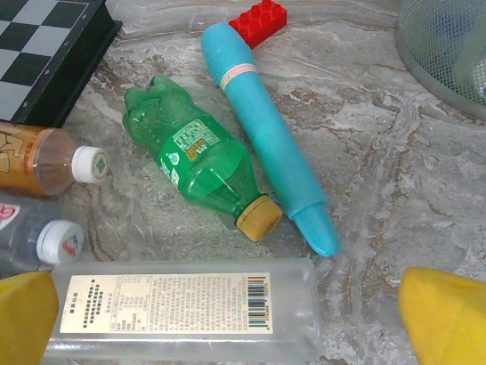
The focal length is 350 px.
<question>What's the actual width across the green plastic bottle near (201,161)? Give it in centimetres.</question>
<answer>5.7</answer>
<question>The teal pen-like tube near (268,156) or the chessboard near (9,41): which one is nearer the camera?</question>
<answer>teal pen-like tube</answer>
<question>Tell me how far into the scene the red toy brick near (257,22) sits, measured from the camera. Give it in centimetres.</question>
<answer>36.0</answer>
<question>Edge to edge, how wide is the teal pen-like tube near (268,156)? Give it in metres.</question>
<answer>0.031</answer>
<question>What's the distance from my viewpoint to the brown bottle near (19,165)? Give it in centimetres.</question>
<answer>26.9</answer>
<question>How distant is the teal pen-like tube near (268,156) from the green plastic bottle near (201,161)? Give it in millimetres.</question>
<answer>59</answer>
